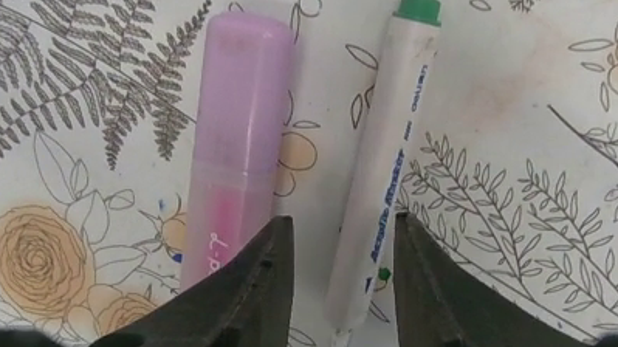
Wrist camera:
- Would a coin placed midway between the small lilac cap at (x=243, y=106) and the green cap at (x=418, y=6) be on the right of the green cap at (x=418, y=6) in the photo?
[A] yes
[B] no
- B
- Which way would you flick the small lilac cap at (x=243, y=106), left or right from the camera's view, to widen its gap to the green cap at (x=418, y=6)?
[A] left
[B] right
- A
